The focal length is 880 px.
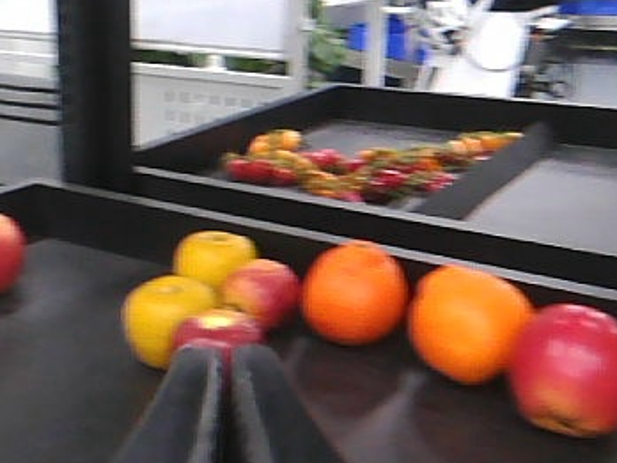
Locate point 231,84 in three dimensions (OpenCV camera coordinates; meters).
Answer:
(-0.158, -0.301, 1.774)

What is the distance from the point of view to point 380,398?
0.740m

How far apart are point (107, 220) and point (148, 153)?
247mm

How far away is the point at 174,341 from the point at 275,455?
0.630 meters

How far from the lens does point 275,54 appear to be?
5.478ft

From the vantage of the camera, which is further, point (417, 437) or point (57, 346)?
point (57, 346)

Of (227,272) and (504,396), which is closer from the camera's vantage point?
(504,396)

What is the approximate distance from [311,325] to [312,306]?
2.4 centimetres

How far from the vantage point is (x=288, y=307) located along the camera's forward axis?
0.834 meters

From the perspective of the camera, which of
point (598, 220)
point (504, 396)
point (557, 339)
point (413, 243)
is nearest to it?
point (557, 339)

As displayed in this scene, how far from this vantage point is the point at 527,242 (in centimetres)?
90.5

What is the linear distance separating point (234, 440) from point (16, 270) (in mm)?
862

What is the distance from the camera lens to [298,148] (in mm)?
1531

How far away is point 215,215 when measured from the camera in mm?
964

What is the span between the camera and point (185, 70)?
5.982ft

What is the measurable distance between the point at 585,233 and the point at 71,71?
0.666 metres

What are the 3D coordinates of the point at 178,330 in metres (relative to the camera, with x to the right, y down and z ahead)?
(-0.106, 0.081, 0.711)

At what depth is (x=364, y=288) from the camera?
31.21 inches

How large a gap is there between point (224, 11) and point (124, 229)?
0.797 metres

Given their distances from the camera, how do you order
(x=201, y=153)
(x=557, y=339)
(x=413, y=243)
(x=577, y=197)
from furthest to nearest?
1. (x=201, y=153)
2. (x=577, y=197)
3. (x=413, y=243)
4. (x=557, y=339)

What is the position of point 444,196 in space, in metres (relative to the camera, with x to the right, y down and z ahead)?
(0.173, -0.046, 1.151)

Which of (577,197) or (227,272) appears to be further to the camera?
(577,197)

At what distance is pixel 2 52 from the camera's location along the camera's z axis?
2.131 m
